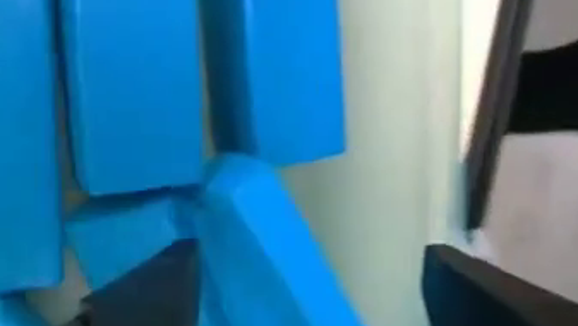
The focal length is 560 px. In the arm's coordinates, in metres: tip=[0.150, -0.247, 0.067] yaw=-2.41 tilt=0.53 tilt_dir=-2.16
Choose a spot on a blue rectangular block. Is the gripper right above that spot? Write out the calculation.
Blue rectangular block: pixel (282, 278)
Spot straight below the gripper: (233, 226)
Error right in the picture ≈ 0.011 m
Error up in the picture ≈ -0.014 m
Picture right, in the arm's axes = (cos(yaw), sin(yaw)) = (cos(-2.41), sin(-2.41)) = (-0.744, -0.668)
Picture up, in the arm's axes = (-sin(yaw), cos(yaw)) = (0.668, -0.744)
Move = error right × picture right + error up × picture up = 0.011 × (-0.744, -0.668) + (-0.014) × (0.668, -0.744) = (-0.018, 0.003) m
Goal = tip + move = (0.150, -0.247) + (-0.018, 0.003) = (0.132, -0.244) m
Distance to move = √((-0.018)² + 0.003²) = 0.018 m
Lined up (within 0.02 m)? 0.018 < 0.02, so yes
